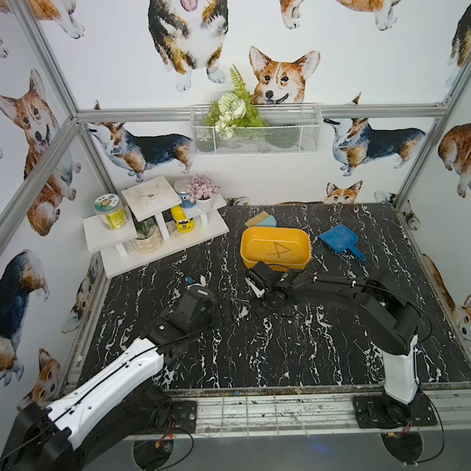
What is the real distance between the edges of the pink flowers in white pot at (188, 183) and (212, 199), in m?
0.09
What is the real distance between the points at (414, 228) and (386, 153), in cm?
33.4
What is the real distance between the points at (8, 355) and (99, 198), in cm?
47.1
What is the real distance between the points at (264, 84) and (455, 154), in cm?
65.5
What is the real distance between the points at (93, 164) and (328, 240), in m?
0.91
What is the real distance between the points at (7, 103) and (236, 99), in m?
0.55
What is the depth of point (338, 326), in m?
0.91
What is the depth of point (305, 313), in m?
0.94
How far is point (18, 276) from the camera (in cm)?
70.1
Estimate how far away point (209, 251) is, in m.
1.10
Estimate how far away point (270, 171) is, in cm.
114.6
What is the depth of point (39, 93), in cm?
80.1
